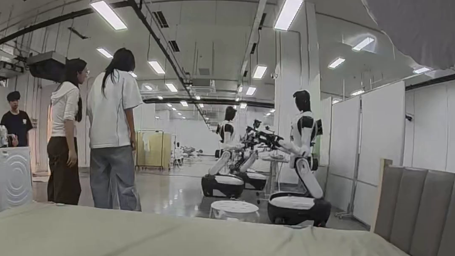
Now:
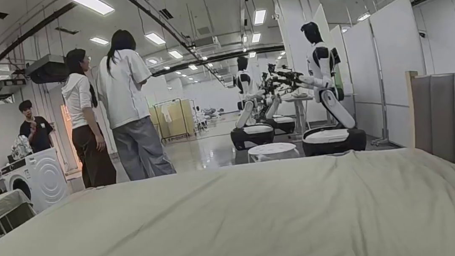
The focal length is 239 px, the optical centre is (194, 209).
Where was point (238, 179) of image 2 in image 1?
[193, 234]
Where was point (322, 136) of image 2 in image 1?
[288, 201]
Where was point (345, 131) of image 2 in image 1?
[312, 200]
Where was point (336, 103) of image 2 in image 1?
[309, 172]
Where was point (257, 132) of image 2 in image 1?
[227, 183]
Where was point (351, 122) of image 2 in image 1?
[319, 192]
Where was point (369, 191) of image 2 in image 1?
out of view
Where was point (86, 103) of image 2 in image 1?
[69, 115]
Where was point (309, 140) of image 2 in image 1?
[274, 202]
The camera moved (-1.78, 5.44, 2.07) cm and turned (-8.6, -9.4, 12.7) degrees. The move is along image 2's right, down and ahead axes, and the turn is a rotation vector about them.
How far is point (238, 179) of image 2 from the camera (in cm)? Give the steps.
Match in image 1: (193, 234)
Lens distortion: small
Without the rotation = (193, 234) rotated by (8.6, 9.4, -12.7) degrees = (234, 194)
Parallax in y = 194 - 179 = 15 px
Pixels from centre = 194 - 209 = -15 px
Depth = (focal length * move down - pixels from centre * move ahead) / parallax = (239 * 5.44 - (-15) * 2.07) / 15 = (1300.16 - (-31.05)) / 15 = 1331.21 / 15 = 88.7 cm
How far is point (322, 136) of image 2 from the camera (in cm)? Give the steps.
Match in image 1: (288, 201)
Lens distortion: too large to triangulate
Depth: about 216.2 cm
